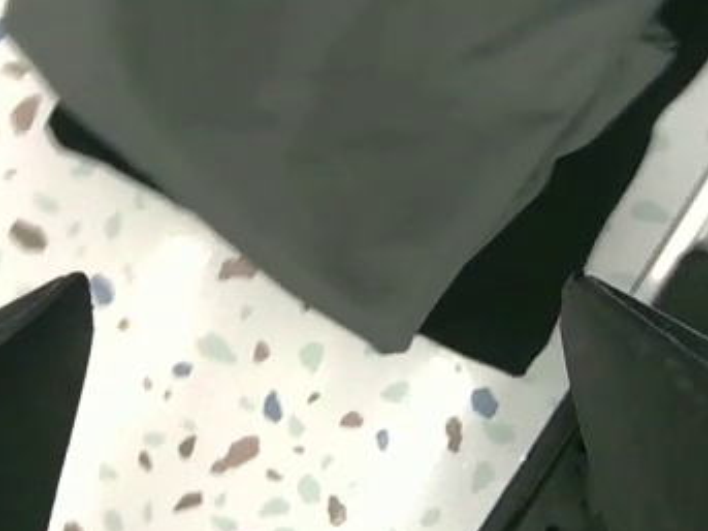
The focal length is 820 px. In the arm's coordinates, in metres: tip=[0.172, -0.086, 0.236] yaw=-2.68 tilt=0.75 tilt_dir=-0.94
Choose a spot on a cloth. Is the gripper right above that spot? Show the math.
Cloth: at (329, 3)
Spot straight below the gripper: (400, 173)
Gap right in the image ≈ -0.028 m
Gap up in the image ≈ 0.067 m
Image right, in the arm's axes = (cos(yaw), sin(yaw)) = (cos(-2.68), sin(-2.68)) = (-0.895, -0.445)
Image up, in the arm's axes = (-sin(yaw), cos(yaw)) = (0.445, -0.895)
Move = gap right * image right + gap up * image up = -0.028 * (-0.895, -0.445) + 0.067 * (0.445, -0.895) = (0.055, -0.048) m
Goal = tip + move = (0.172, -0.086) + (0.055, -0.048) = (0.227, -0.134) m
Length of the move = sqrt(0.055^2 + (-0.048)^2) = 0.073 m
Lined up (within 0.02 m)? 0.073 >= 0.02, so no
